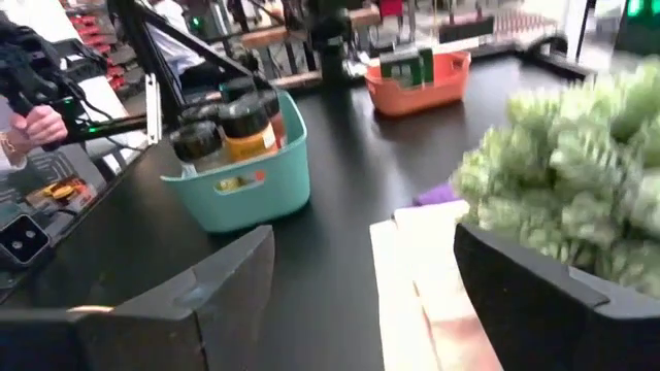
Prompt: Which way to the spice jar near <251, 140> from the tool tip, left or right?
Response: Left!

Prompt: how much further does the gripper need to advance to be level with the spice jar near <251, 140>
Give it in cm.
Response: 23.2 centimeters in the pointing direction.

